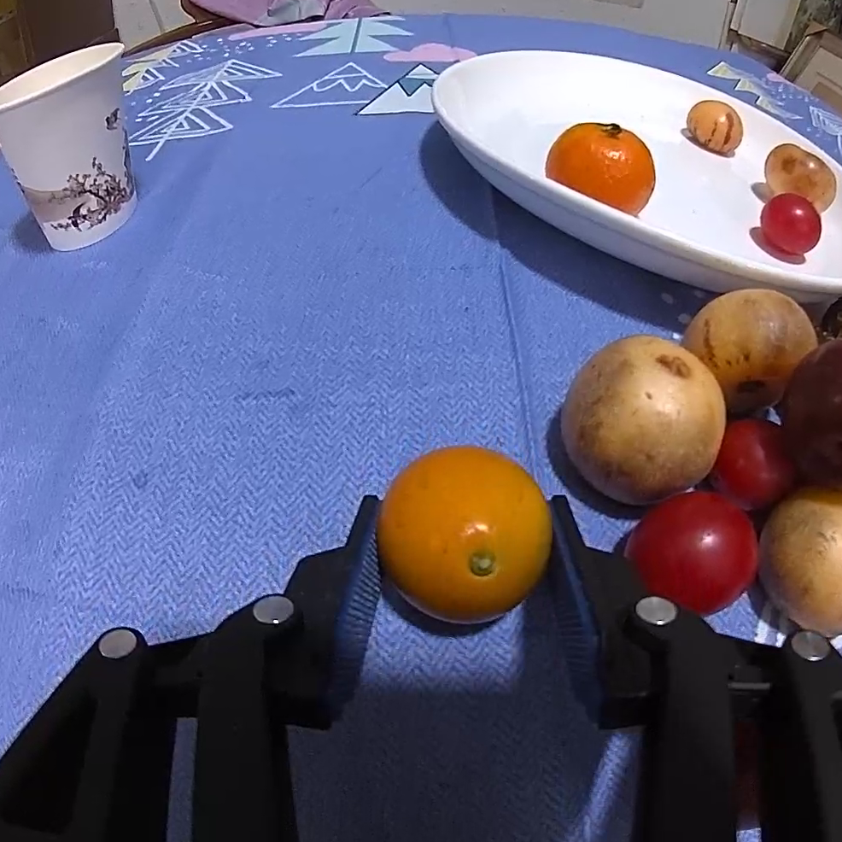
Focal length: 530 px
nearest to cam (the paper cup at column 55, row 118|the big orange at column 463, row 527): The big orange
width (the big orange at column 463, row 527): 35 millimetres
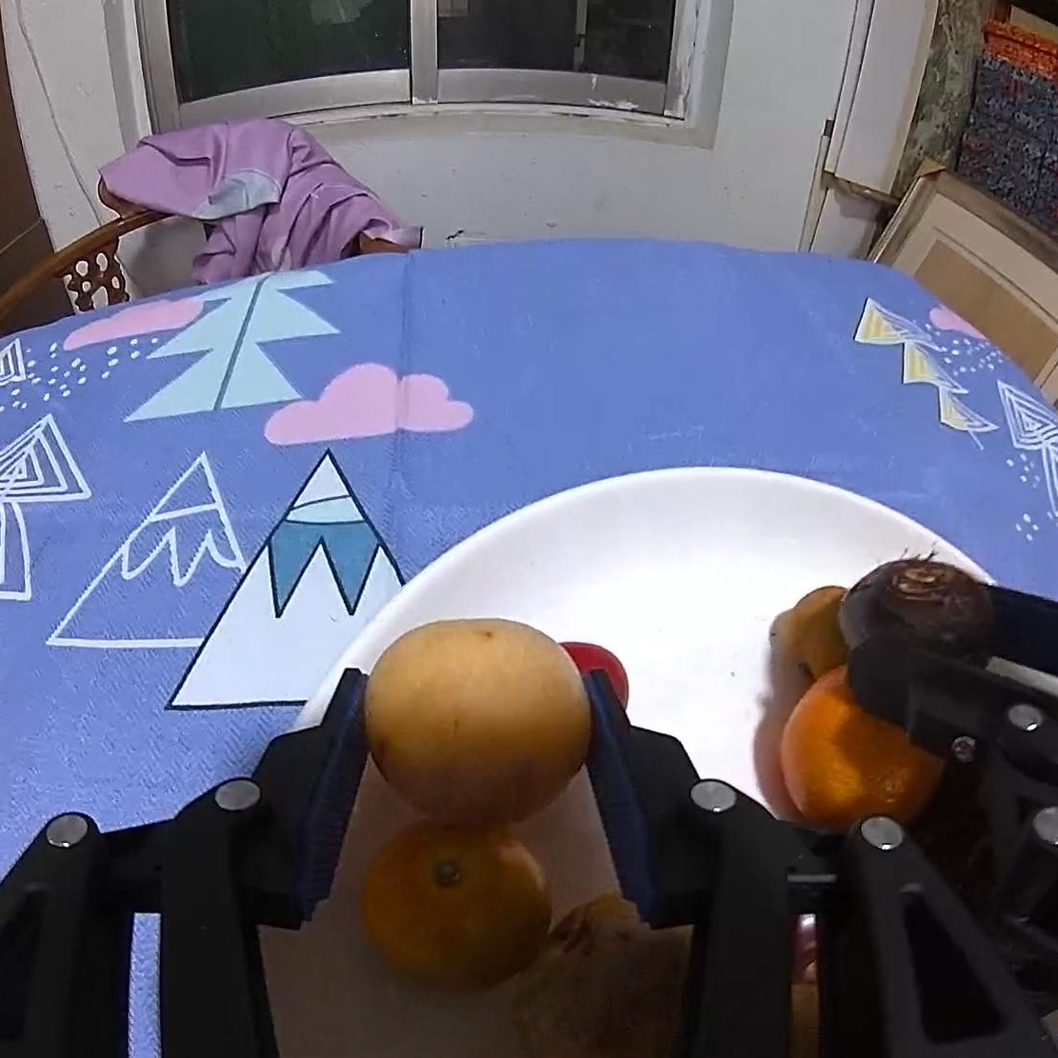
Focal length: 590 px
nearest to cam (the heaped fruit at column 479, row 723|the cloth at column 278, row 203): The heaped fruit
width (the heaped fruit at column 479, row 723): 42 millimetres
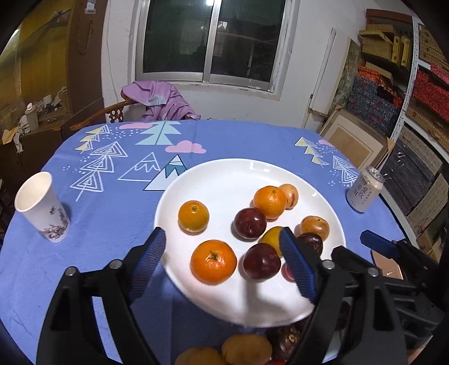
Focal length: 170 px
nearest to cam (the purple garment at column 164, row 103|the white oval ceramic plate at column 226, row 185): The white oval ceramic plate
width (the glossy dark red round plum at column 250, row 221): 40 millimetres
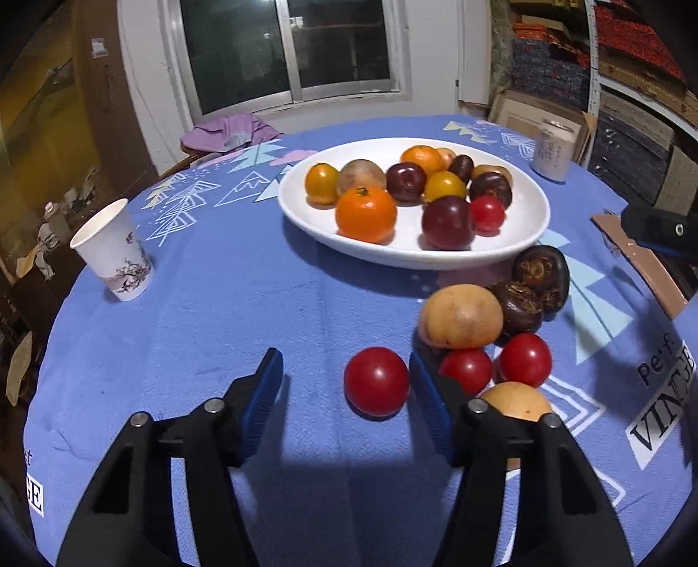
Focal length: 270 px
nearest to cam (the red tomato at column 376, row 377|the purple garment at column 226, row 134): The red tomato
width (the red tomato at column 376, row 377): 29 millimetres
